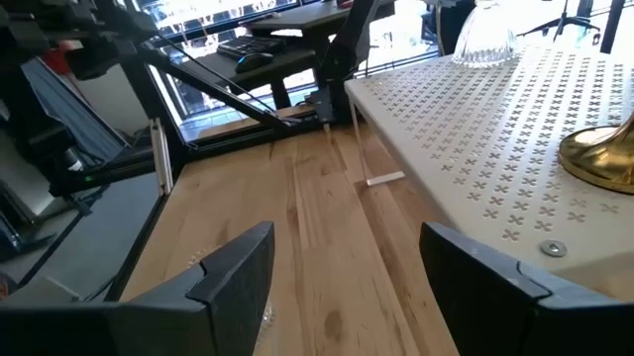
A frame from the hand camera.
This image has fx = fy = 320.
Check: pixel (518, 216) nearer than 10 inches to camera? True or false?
True.
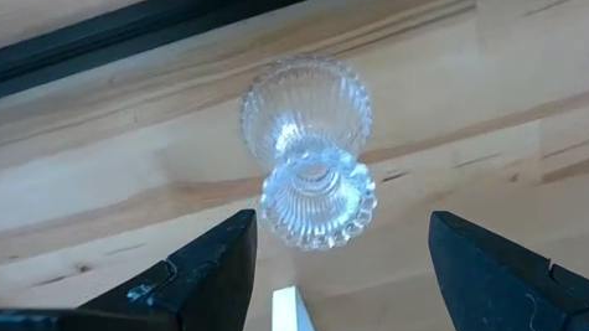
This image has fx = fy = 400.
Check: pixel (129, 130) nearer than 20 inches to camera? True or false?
True.
